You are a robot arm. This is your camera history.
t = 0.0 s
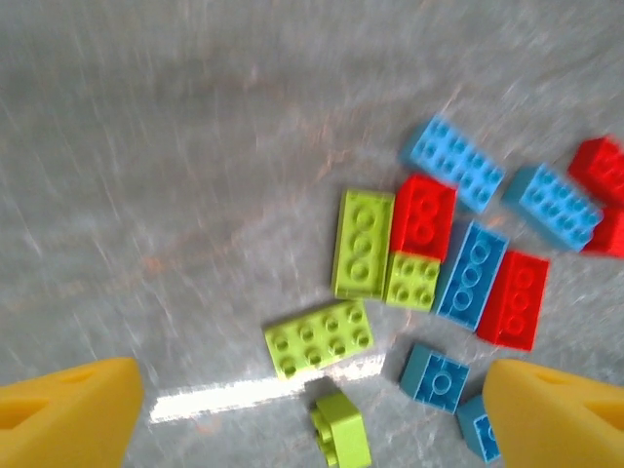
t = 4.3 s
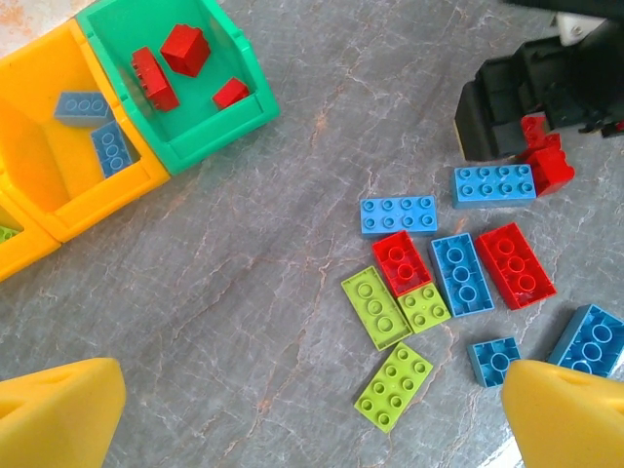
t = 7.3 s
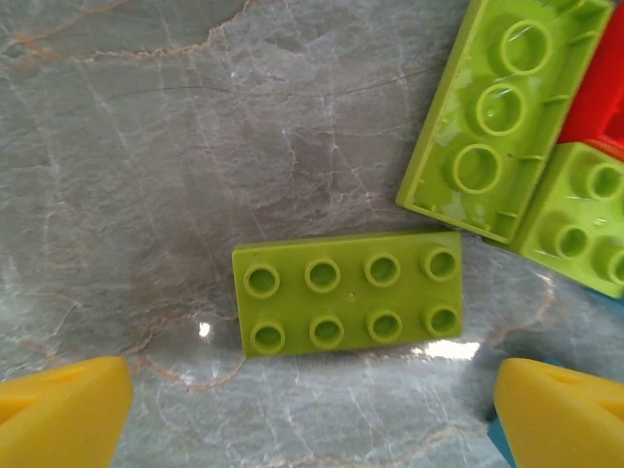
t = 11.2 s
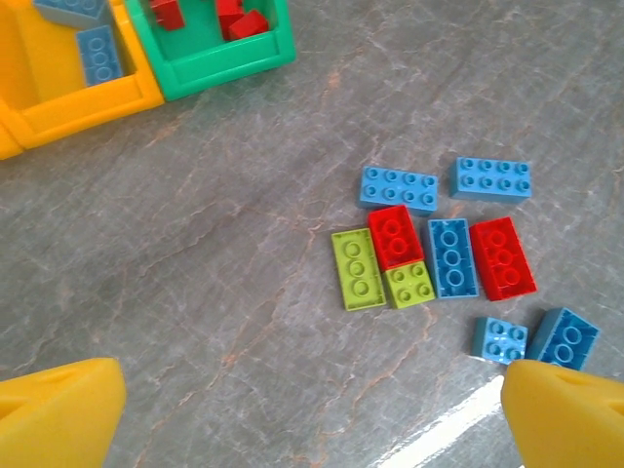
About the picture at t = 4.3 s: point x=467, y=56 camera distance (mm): 390
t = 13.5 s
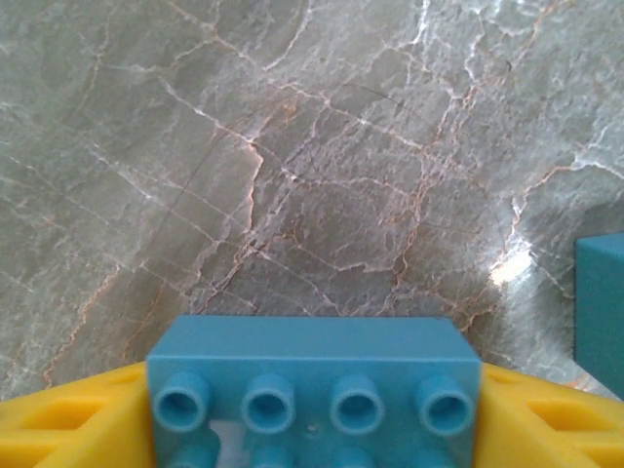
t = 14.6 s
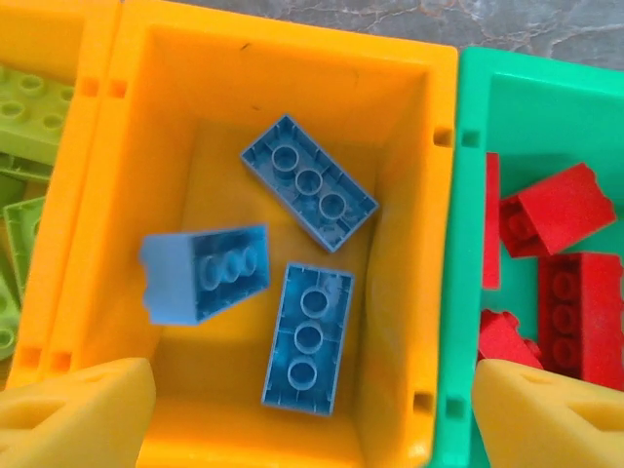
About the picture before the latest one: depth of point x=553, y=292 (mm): 88
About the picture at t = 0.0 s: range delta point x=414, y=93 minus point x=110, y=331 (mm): 45
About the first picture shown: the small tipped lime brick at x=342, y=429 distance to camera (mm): 214
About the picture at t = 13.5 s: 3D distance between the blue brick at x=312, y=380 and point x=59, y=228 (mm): 66
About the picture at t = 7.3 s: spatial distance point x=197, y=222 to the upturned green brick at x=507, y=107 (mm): 91
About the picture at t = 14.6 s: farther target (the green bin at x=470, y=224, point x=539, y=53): point x=539, y=53
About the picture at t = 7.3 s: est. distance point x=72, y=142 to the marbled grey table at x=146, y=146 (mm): 20
